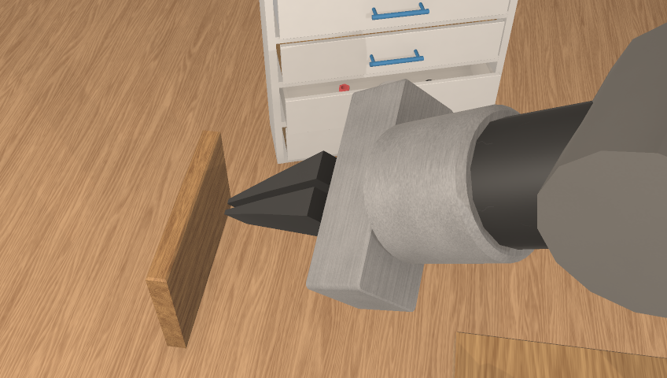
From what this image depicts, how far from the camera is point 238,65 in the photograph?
7.025ft

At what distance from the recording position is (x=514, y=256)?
0.309 meters

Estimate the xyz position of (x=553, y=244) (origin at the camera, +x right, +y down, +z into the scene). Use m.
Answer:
(0.079, 0.020, 0.262)

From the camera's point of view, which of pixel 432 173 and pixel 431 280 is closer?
pixel 432 173

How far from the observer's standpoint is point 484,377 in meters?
0.667

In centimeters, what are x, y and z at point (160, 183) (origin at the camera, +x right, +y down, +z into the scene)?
(-43.3, -1.3, 183.0)

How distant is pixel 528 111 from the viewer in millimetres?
2010

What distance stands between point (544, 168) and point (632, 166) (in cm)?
4.9

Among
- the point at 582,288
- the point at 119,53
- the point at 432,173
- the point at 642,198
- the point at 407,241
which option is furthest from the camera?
the point at 119,53

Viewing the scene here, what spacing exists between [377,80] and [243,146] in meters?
0.389

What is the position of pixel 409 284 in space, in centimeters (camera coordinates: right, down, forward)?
(3.6, 4.6, 35.1)

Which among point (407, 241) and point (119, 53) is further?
point (119, 53)

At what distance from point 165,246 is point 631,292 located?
3.976 feet

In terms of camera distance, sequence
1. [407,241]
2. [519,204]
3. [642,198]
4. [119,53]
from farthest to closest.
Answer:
[119,53] > [407,241] > [519,204] > [642,198]

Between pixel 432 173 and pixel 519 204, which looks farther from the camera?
pixel 432 173

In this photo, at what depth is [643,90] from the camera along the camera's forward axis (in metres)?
0.240

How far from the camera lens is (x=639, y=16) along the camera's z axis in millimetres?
2306

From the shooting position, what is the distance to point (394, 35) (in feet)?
5.340

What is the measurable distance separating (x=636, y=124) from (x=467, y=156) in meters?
0.078

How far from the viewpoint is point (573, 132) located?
0.865ft

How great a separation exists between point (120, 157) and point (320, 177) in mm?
1609

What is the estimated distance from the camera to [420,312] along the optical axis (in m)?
1.581

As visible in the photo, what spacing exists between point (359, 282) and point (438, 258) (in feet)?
0.121
